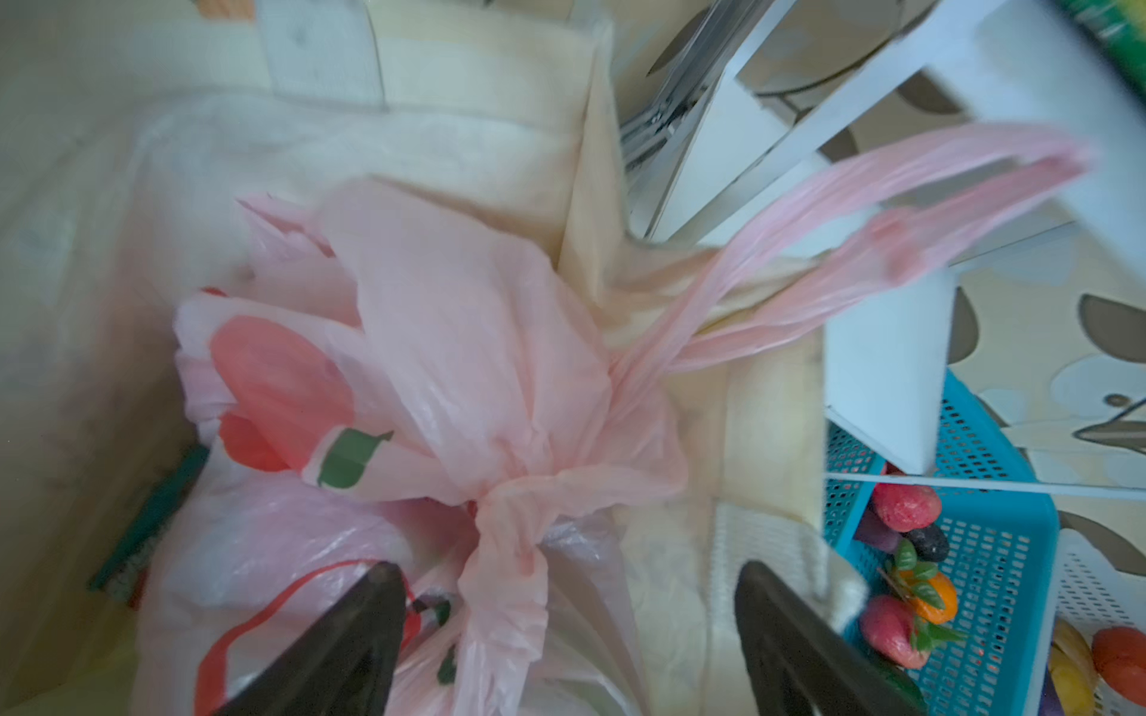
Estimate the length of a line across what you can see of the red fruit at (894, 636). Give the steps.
True size: about 5.7 cm
Opposite edges: (882, 655), (912, 610)
Size in the image = sqrt((912 - 882)^2 + (655 - 610)^2) = 54 px
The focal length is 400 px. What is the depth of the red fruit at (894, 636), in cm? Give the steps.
Distance = focal length * true size / size in the image = 400 * 5.7 / 54 = 42.2 cm
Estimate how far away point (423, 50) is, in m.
0.127
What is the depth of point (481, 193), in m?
0.161
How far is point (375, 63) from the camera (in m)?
0.128
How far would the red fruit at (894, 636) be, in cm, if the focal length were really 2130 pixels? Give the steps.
Distance = focal length * true size / size in the image = 2130 * 5.7 / 54 = 224.8 cm
